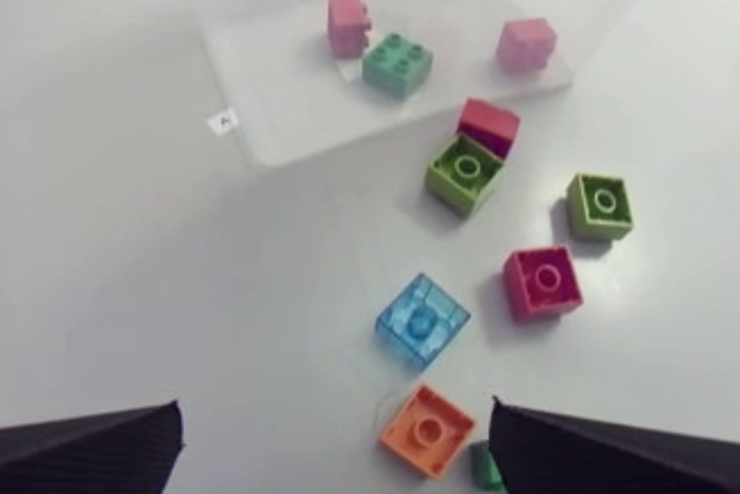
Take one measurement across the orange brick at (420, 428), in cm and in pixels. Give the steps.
Actual size ~ 3.3 cm
Edges: (396, 410), (455, 453)
Size in the image = sqrt((455 - 396)**2 + (453 - 410)**2) = 73 px
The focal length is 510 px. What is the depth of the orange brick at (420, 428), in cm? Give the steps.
Depth = focal length * actual size / size in the image = 510 * 3.3 / 73 = 23.1 cm
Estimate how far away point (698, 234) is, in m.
0.270
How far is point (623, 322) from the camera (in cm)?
25.0
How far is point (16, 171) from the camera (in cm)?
29.0
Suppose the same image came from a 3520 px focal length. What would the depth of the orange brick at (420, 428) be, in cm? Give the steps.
Depth = focal length * actual size / size in the image = 3520 * 3.3 / 73 = 159.1 cm
